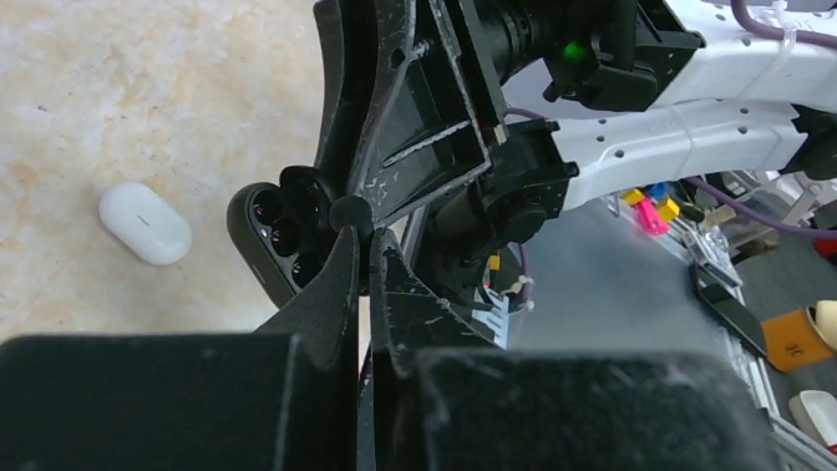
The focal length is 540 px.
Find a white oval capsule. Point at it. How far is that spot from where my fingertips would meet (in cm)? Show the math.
Where the fingertips would meet: pixel (368, 242), depth ≈ 14.9 cm
White oval capsule: pixel (141, 218), depth ≈ 35.8 cm
Forward = object depth - fingertip depth = 35.8 - 14.9 = 20.9 cm
Right of the fingertips ≈ -15.2 cm
Down from the fingertips ≈ 1.2 cm
Total distance = √(forward² + right² + down²) = √(20.9² + (-15.2)² + 1.2²) = 25.9 cm
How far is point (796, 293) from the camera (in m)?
3.49
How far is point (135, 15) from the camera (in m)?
0.49
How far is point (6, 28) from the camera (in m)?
0.41
